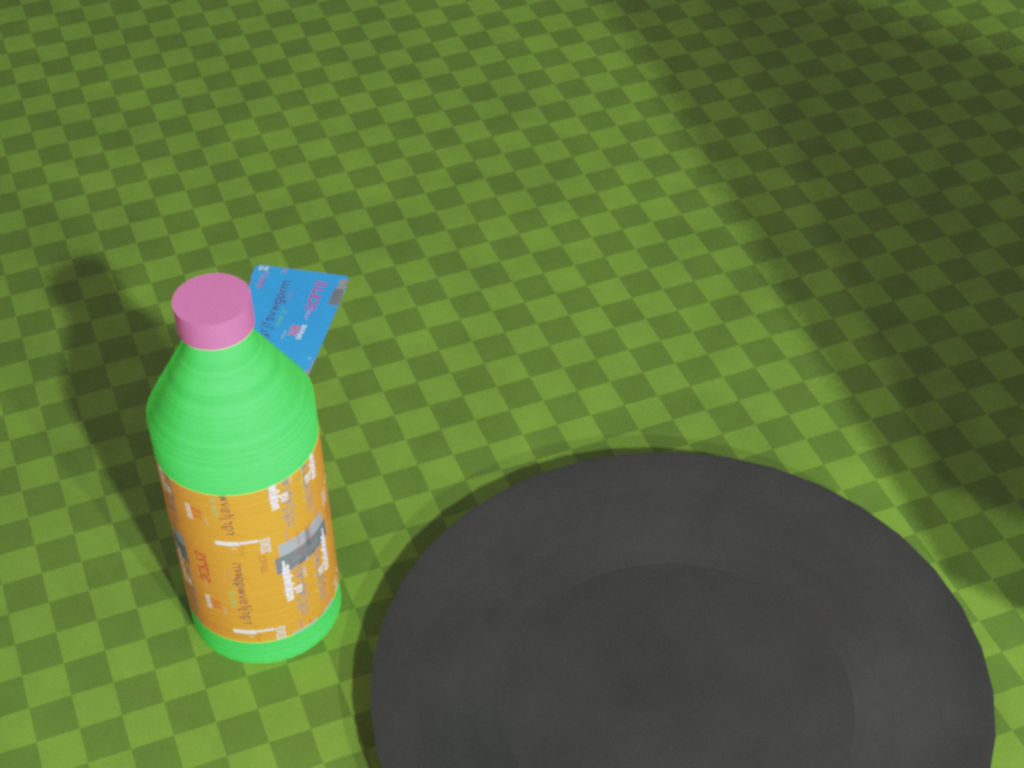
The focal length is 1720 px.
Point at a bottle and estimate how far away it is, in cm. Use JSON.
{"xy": [243, 479], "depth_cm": 67.8}
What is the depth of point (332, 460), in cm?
84.8
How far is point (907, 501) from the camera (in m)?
0.823
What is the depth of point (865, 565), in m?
0.777
